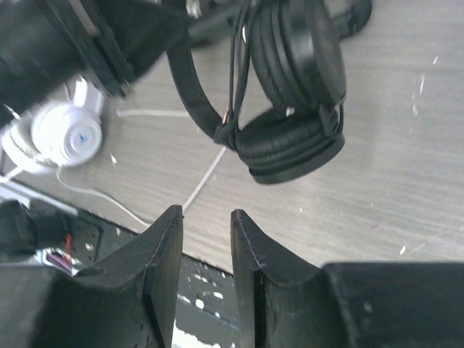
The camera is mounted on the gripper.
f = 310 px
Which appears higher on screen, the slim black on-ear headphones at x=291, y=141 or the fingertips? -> The slim black on-ear headphones at x=291, y=141
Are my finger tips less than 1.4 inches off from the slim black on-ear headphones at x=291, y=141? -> No
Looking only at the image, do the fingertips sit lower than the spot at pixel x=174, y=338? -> No
